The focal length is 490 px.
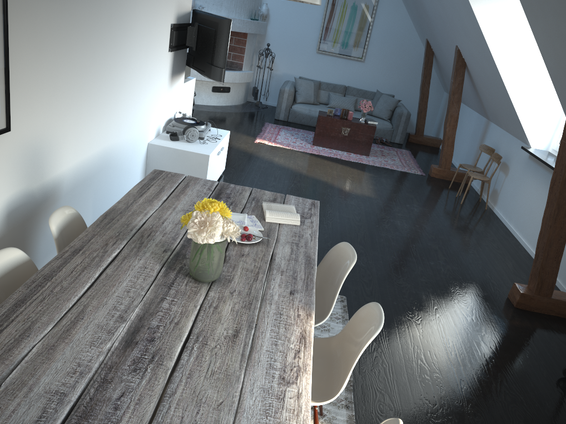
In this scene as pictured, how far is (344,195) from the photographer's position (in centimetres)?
591

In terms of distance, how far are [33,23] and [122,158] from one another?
1702 mm

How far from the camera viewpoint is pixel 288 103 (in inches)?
354

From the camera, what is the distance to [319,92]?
9465 mm

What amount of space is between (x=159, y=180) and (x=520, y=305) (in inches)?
120

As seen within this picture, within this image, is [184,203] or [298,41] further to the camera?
[298,41]

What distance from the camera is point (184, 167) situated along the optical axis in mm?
4784

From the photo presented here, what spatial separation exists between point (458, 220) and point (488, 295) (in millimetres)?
1778

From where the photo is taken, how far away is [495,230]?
5.74m

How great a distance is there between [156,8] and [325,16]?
238 inches

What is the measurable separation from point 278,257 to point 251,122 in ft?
20.9

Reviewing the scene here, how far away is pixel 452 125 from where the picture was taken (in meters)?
7.09

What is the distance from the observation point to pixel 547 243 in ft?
12.7

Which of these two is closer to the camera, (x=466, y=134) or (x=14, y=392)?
(x=14, y=392)

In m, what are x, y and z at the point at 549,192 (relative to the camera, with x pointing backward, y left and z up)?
(-3.84, -2.07, 0.15)

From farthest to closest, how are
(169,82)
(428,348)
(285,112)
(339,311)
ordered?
1. (285,112)
2. (169,82)
3. (339,311)
4. (428,348)

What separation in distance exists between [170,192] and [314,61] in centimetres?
764

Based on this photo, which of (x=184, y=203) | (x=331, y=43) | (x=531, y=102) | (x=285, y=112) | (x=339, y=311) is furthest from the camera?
(x=331, y=43)

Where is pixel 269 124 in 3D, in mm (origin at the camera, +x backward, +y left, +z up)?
(-8679, 230, 1551)

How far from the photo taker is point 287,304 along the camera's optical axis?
6.82 feet

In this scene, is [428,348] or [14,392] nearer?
[14,392]

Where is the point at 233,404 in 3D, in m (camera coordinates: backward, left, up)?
(-1.52, 0.15, -0.59)

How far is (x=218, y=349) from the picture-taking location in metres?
1.74
